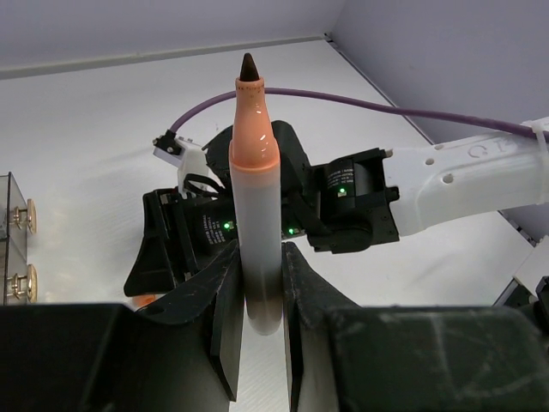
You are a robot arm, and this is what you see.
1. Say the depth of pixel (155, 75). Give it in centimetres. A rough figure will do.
In camera coordinates, pixel (155, 75) has a depth of 60 cm.
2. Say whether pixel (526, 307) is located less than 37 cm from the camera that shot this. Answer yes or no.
no
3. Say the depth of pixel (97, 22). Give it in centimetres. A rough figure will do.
Looking through the camera, pixel (97, 22) is about 55 cm away.
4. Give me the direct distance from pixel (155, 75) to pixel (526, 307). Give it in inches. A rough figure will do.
The vector from pixel (155, 75) to pixel (526, 307) has a length of 29 in.
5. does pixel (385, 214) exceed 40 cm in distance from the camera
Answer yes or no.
no
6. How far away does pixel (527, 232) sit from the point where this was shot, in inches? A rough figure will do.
The distance from the camera to pixel (527, 232) is 29 in.
